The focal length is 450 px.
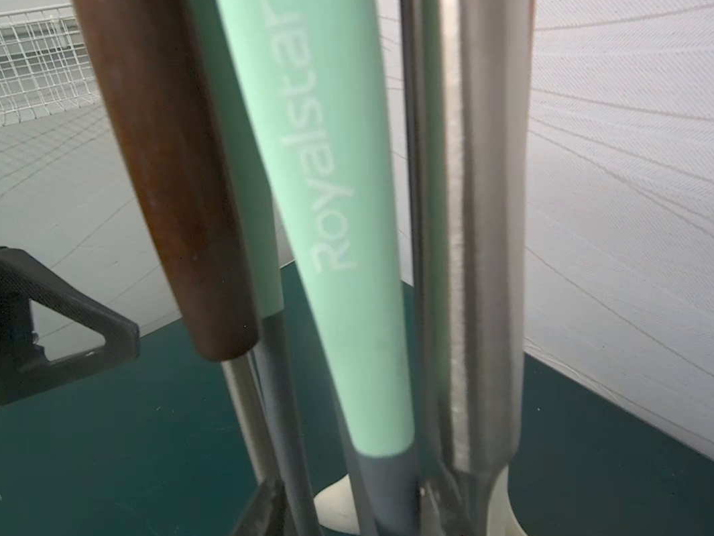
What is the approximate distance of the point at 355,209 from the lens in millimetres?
63

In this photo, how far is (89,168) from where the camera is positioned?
58.8 centimetres

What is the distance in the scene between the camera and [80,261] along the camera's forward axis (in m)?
0.613

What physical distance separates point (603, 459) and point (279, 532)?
433mm

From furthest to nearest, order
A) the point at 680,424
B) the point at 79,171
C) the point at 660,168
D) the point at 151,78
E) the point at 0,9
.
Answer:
the point at 79,171, the point at 0,9, the point at 680,424, the point at 660,168, the point at 151,78

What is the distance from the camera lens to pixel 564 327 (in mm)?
516

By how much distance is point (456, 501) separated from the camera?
0.288ft

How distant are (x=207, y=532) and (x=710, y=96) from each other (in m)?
0.522

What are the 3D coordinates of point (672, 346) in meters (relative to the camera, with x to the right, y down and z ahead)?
(0.287, 0.066, 0.425)

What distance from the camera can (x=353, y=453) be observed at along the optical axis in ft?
0.287

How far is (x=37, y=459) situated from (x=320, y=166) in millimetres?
594

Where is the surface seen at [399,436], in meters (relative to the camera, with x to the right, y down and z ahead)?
(0.008, 0.028, 0.083)

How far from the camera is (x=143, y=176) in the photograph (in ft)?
0.292

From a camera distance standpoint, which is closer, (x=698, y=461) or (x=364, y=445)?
(x=364, y=445)

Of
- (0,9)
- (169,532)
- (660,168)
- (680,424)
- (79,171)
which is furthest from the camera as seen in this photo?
(79,171)

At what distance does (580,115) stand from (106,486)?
0.568 meters

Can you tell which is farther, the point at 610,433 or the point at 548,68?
the point at 610,433

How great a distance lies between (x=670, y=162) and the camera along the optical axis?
37.4cm

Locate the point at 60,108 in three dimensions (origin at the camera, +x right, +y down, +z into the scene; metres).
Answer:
(-0.361, -0.182, 0.528)

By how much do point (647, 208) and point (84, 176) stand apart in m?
0.649

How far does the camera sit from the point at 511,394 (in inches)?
3.71

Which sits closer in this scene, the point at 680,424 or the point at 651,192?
the point at 651,192

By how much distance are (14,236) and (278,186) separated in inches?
25.83
